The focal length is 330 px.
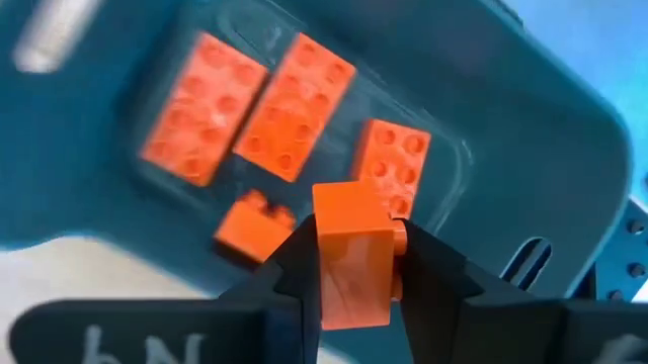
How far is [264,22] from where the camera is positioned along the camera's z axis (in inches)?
6.88

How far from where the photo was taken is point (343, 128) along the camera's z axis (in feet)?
0.623

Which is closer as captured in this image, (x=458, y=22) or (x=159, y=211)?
(x=458, y=22)

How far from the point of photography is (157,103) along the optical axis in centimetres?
17.2

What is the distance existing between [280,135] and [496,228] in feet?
0.403

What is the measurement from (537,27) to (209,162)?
214 millimetres

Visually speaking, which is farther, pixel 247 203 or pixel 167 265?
pixel 247 203

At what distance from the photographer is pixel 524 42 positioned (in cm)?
11.9

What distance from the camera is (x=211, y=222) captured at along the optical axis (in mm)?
182

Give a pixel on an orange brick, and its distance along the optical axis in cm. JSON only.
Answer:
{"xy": [352, 252], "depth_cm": 8.5}

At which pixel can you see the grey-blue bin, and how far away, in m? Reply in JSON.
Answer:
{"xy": [527, 131], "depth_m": 0.163}

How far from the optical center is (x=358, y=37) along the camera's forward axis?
16.5 centimetres

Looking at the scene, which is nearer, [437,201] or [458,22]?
[458,22]

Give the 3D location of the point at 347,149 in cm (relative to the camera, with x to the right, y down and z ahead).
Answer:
(1.4, -1.8, 19.2)

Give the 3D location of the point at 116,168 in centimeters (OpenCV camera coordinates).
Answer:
(-10.6, -0.6, 16.7)

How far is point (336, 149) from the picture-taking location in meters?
0.191

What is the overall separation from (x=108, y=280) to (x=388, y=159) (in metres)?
0.168

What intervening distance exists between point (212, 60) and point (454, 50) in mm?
111

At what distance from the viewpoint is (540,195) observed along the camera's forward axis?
159mm
